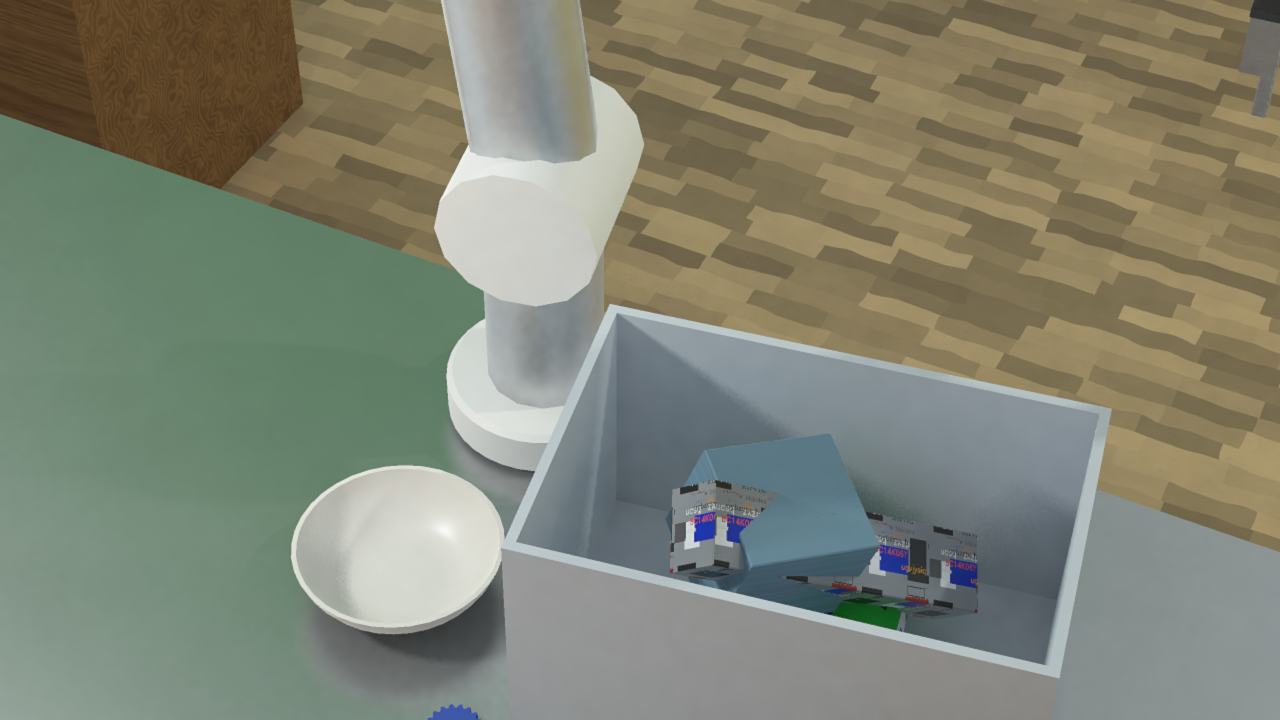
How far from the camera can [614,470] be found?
139.3cm

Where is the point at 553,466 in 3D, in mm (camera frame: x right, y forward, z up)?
(-48, 1223, -60)

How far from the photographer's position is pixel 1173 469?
257.5 centimetres

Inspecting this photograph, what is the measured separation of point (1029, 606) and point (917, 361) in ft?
4.440

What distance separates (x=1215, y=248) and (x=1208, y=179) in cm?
14.2

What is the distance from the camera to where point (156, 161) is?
2749 millimetres

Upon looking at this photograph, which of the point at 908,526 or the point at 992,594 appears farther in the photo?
the point at 992,594

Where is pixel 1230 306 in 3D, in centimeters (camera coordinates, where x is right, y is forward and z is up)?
(75.0, 277.7, 6.8)

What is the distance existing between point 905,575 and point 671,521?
0.488 feet

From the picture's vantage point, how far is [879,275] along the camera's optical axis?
2812 mm

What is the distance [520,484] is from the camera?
143.2 centimetres

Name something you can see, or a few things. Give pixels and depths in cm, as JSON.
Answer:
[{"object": "bowl", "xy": [398, 548], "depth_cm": 138.6}]

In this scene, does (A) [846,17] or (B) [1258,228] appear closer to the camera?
(B) [1258,228]

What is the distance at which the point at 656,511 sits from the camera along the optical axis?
141.2cm

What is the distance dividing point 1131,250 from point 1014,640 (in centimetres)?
159.8

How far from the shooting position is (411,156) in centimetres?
297.4

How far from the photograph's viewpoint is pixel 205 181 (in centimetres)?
287.4
